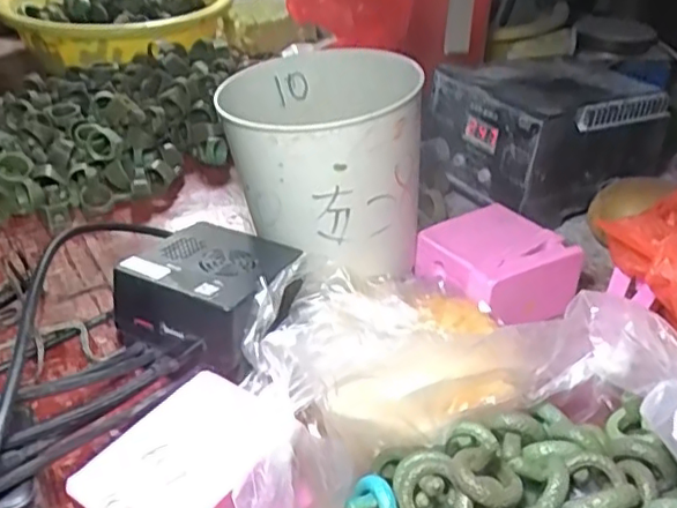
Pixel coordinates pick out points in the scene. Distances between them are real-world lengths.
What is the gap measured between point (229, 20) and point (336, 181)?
492 millimetres

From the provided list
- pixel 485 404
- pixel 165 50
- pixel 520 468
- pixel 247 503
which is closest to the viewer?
pixel 247 503

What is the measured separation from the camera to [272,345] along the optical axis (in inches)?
9.41

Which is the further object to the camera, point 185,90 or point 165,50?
point 165,50

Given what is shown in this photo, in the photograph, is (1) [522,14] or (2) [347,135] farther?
(1) [522,14]

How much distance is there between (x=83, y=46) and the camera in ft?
2.092

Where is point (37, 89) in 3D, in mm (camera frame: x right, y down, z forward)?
(-256, -140, 588)

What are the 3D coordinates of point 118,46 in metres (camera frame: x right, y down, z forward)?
(-0.207, -0.195, 0.651)

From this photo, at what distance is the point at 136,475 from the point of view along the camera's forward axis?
0.781 feet

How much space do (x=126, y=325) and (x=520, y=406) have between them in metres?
0.200

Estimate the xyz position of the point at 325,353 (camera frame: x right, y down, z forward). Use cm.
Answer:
(-0.5, 3.7, 25.9)

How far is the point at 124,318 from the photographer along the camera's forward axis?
0.359m

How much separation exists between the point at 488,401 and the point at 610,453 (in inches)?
2.11

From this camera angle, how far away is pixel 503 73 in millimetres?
510

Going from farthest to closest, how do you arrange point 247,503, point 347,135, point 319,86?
point 319,86 → point 347,135 → point 247,503

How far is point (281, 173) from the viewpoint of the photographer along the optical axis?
14.32 inches

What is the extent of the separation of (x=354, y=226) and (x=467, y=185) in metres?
0.167

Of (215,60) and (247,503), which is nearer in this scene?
(247,503)

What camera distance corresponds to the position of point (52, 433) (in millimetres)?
270

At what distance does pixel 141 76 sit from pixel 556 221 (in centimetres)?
36.8

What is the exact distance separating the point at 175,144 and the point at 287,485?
400 millimetres

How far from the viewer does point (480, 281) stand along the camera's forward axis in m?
0.376

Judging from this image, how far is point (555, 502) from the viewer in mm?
254
